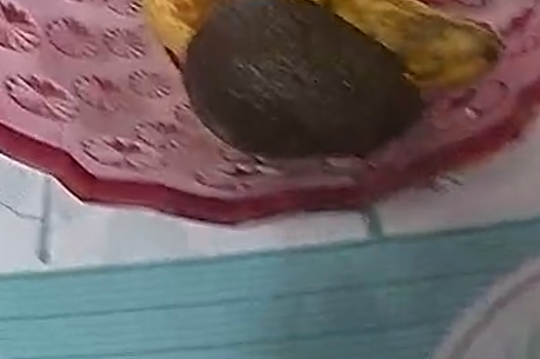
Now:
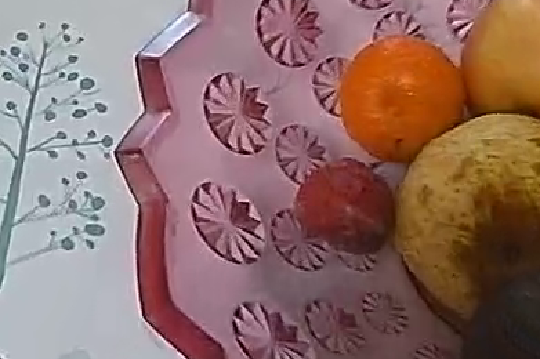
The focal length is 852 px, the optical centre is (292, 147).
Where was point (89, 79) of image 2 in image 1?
out of view
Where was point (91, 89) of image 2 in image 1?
out of view
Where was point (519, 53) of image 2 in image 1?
out of view
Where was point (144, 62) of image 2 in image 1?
out of view
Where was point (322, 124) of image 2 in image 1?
out of view
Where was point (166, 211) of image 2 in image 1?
out of view
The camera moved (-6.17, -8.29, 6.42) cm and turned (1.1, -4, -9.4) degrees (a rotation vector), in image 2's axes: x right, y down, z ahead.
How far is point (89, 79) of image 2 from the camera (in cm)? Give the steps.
Same point in image 1: out of view, so can't triangulate
Depth by eye ≈ 36.1 cm
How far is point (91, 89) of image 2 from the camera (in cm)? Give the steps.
Same point in image 1: out of view, so can't triangulate
Depth by eye ≈ 35.7 cm
